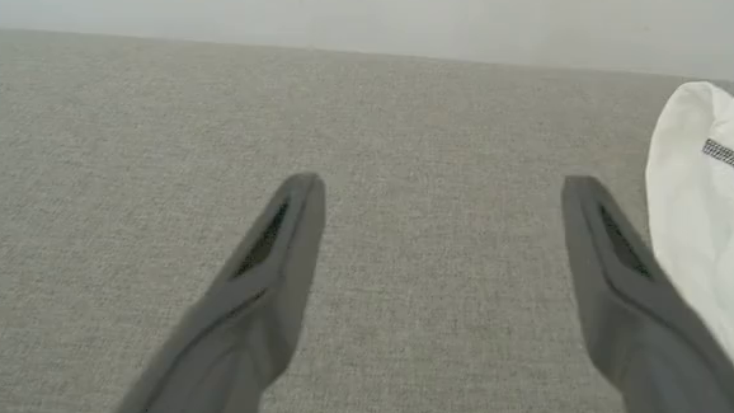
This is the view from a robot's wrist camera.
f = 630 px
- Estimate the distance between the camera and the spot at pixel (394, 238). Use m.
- 0.286 meters.
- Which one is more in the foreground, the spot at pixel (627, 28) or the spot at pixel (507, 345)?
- The spot at pixel (507, 345).
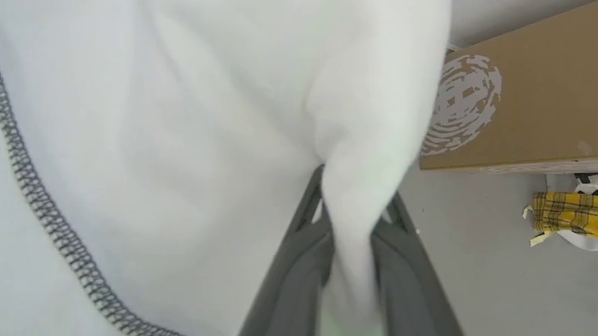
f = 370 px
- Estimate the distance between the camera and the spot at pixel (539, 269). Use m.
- 1.007 meters.
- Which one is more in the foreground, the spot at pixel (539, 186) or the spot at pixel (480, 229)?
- The spot at pixel (480, 229).
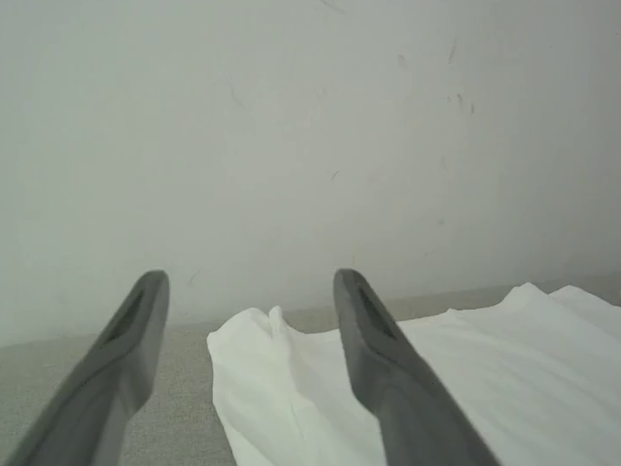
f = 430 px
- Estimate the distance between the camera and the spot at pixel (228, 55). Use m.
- 0.475 meters.
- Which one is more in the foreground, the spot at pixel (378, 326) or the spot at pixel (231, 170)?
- The spot at pixel (378, 326).
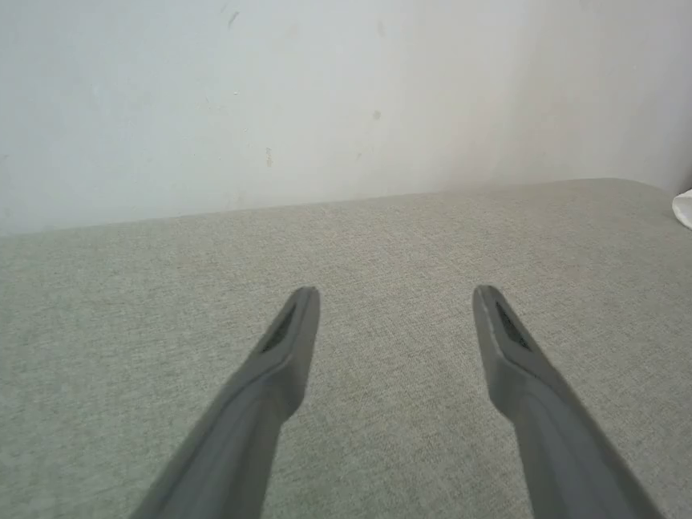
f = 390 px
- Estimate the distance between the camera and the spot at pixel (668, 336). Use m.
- 0.200 meters.
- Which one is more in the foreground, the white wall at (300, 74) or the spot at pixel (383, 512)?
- The spot at pixel (383, 512).
